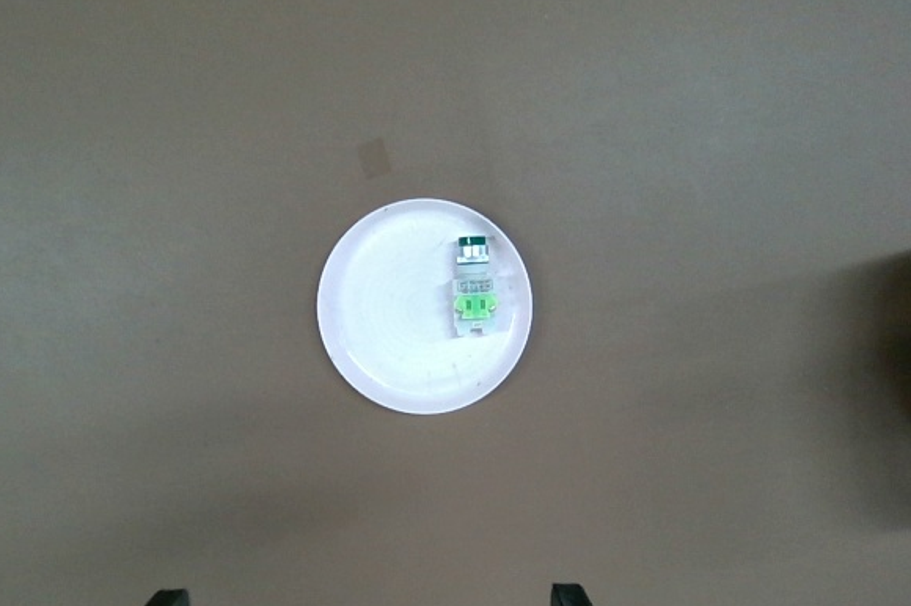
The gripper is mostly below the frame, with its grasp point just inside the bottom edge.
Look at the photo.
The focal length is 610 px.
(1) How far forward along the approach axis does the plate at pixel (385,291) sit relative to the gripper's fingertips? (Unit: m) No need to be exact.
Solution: Approximately 0.38 metres.
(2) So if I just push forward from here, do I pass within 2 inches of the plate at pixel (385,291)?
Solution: Nope.
